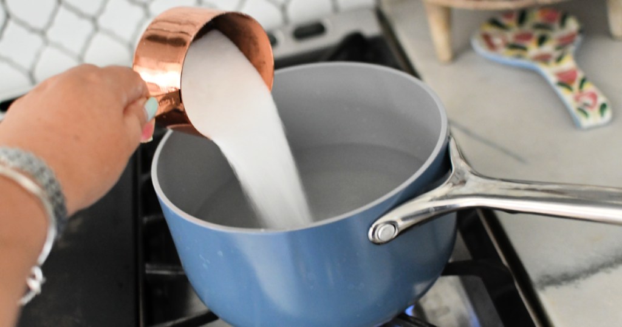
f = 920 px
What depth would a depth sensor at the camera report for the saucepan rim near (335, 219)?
55.4 cm
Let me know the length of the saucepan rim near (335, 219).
18.8 cm
